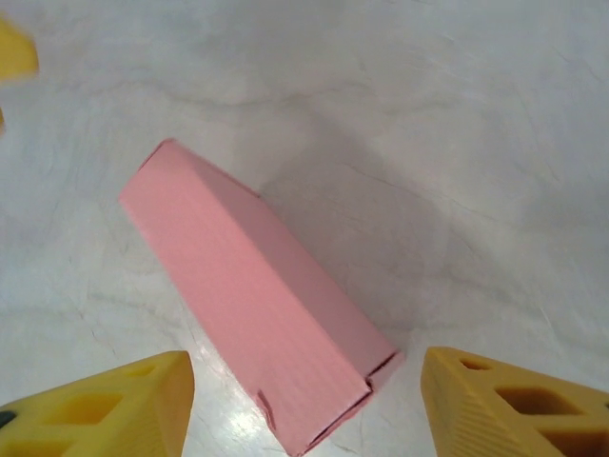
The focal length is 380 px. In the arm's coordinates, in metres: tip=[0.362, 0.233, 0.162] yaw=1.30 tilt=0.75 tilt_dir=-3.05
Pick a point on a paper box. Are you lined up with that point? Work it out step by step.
Paper box: at (257, 305)
Going straight down, the gripper lands at: (349, 353)
Error right in the image ~ -0.036 m
Error up in the image ~ 0.018 m
Image right, in the arm's axes = (cos(yaw), sin(yaw)) = (cos(1.30), sin(1.30)) = (0.267, 0.964)
Image up, in the arm's axes = (-sin(yaw), cos(yaw)) = (-0.964, 0.267)
Move = error right * image right + error up * image up = -0.036 * (0.267, 0.964) + 0.018 * (-0.964, 0.267) = (-0.027, -0.030) m
Goal = tip + move = (0.362, 0.233) + (-0.027, -0.030) = (0.335, 0.203) m
Length of the move = sqrt((-0.027)**2 + (-0.030)**2) = 0.040 m
Lined up (within 0.02 m)? 0.040 >= 0.02, so no
